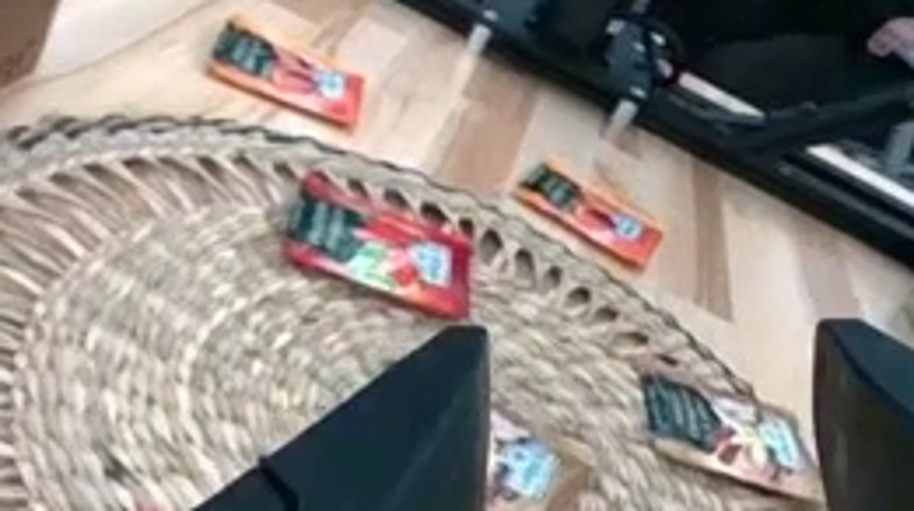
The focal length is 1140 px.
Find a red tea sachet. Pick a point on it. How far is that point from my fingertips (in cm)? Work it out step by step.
Where the fingertips would meet: pixel (662, 381), depth ≈ 11.0 cm
Red tea sachet: pixel (351, 239), depth ≈ 44.6 cm
Forward = object depth − fingertip depth = 44.6 − 11.0 = 33.6 cm
Right of the fingertips ≈ -9.0 cm
Down from the fingertips ≈ 0.3 cm
Distance = √(forward² + right² + down²) = √(33.6² + (-9.0)² + 0.3²) = 34.8 cm
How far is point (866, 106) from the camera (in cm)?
71.4
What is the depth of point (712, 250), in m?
0.628
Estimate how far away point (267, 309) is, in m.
0.389
